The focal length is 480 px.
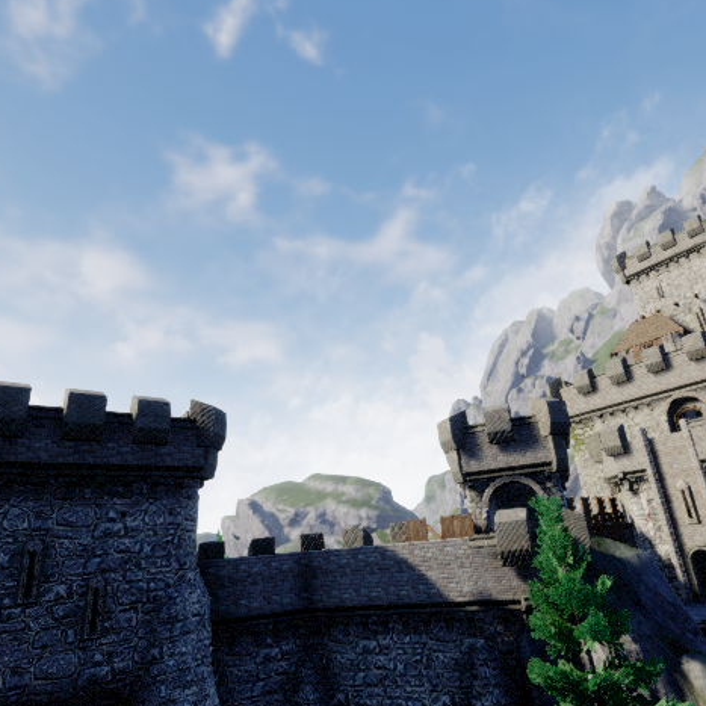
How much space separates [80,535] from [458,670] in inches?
643

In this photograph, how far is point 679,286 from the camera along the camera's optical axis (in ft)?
159

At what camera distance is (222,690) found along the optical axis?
21.3 meters

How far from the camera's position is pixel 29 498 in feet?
59.3

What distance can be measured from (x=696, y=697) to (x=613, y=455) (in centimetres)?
1971

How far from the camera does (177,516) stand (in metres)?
20.7

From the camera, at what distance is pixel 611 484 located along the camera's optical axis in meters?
36.8

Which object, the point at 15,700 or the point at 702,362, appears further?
the point at 702,362

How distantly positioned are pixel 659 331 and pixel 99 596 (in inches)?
2002

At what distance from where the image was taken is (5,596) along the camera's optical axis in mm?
16707

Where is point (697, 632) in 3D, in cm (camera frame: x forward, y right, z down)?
(2062, 1532, 1242)

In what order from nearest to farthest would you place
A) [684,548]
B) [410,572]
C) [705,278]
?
[410,572], [684,548], [705,278]

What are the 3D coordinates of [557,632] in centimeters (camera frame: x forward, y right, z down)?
(1501, 654, 895)

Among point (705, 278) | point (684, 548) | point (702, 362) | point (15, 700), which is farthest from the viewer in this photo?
point (705, 278)

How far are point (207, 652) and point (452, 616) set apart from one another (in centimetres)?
1038

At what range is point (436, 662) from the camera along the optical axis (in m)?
20.6

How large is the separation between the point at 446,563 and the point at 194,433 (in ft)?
41.8

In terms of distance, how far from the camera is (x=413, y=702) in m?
20.5

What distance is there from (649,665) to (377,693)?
12.1m

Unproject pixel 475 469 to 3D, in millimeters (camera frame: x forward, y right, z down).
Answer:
(26112, 6759, 6407)

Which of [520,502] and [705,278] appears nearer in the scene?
[520,502]

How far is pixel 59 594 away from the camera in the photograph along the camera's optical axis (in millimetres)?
17559

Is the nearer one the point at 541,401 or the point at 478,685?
the point at 478,685
